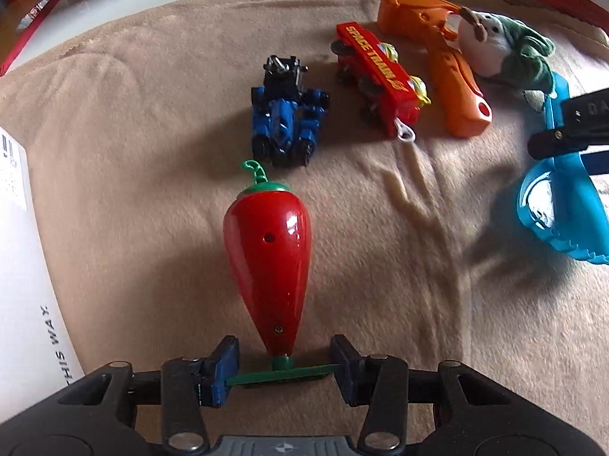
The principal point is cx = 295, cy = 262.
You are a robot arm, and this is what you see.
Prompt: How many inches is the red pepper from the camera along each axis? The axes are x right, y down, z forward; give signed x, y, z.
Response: (-0.3, -0.6, 5.3)

